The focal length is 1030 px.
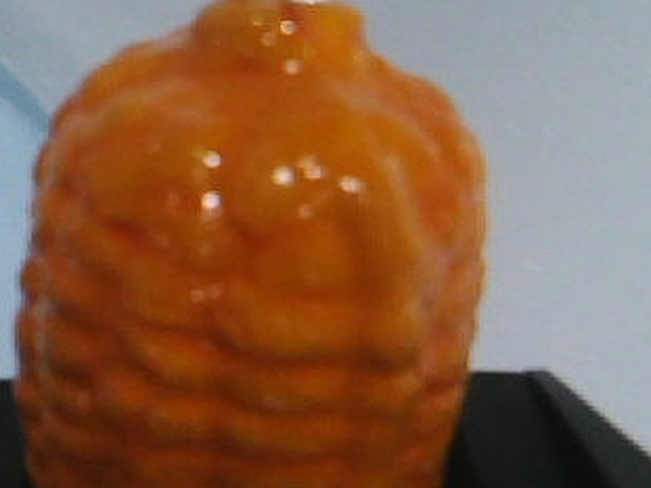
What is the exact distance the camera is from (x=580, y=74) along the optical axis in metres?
0.269

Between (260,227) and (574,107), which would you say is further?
(574,107)

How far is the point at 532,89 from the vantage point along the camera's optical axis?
270 millimetres

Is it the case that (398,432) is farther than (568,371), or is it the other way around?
(568,371)

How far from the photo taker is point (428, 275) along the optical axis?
8.9 cm

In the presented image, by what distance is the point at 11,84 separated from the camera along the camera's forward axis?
10.48 inches

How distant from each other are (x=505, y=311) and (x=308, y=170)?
0.654ft

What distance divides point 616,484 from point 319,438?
25 mm

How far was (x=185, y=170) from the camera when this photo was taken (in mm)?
81

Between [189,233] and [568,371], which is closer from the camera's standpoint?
[189,233]

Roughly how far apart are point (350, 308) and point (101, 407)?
22mm

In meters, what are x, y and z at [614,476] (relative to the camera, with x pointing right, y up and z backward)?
(0.024, -0.019, -0.092)

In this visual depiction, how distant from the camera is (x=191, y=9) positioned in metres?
0.267

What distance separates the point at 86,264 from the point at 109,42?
19.6cm

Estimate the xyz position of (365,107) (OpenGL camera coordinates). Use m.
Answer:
(0.003, 0.012, -0.088)

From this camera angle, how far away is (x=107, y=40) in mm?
267

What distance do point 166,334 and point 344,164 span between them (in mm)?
20

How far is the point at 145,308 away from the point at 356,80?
28 mm

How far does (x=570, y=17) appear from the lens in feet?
0.880

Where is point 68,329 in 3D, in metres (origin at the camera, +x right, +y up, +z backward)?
(-0.021, -0.007, -0.085)

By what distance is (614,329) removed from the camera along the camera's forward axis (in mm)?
275
